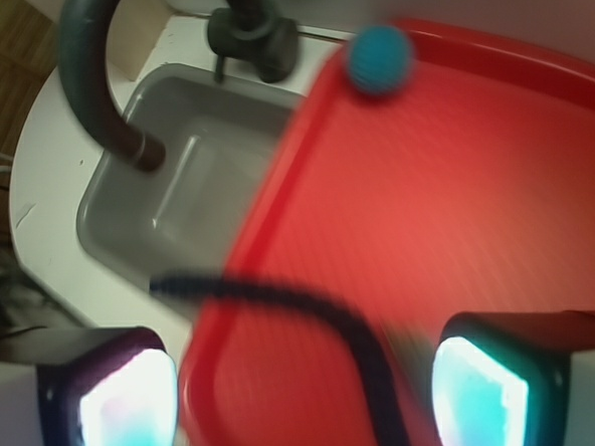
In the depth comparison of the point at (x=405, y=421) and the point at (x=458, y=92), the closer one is the point at (x=405, y=421).
